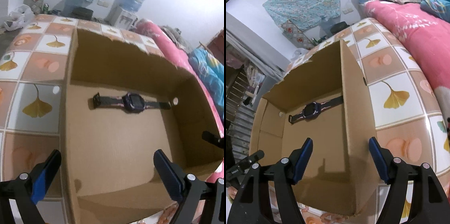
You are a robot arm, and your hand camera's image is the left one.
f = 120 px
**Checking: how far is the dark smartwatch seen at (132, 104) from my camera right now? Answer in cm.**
about 24.3 cm

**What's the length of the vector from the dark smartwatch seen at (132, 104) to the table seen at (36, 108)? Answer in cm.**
about 17.8 cm

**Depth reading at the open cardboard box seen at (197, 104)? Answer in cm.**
about 24.8 cm

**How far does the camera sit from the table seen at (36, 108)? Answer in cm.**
about 17.6 cm

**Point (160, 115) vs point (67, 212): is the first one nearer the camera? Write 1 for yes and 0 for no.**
0

